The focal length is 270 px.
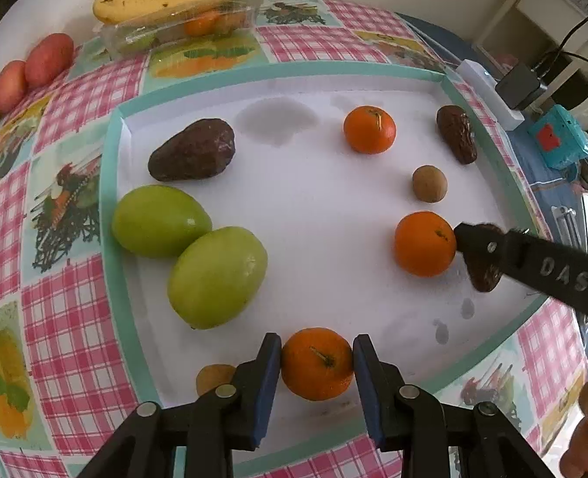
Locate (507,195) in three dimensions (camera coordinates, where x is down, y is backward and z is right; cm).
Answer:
(-4.6, -18.2, 18.8)

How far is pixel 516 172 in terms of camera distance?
22.7 centimetres

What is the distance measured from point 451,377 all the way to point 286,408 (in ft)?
0.314

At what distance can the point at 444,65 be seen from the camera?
10.80 inches

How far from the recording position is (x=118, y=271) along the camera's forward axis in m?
0.118

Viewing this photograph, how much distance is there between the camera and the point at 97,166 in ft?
0.525

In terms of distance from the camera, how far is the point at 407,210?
17.3 centimetres

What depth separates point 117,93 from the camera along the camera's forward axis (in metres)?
0.180

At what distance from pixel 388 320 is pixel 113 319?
0.493ft

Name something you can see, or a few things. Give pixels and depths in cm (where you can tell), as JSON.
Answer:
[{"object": "white tray", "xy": [353, 89], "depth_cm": 20.8}, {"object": "clear plastic box", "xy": [187, 28]}, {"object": "checked tabletop", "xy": [69, 303]}, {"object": "mandarin", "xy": [317, 363], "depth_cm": 10.6}]

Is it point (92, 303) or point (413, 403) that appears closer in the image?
point (413, 403)

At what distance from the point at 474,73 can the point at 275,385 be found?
16.65 inches

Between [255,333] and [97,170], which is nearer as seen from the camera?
[255,333]

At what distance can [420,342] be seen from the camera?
14.5cm

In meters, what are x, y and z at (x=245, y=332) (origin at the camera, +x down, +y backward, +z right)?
(0.049, -0.134, -0.026)

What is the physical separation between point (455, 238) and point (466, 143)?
10.7 cm

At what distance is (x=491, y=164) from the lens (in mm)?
191
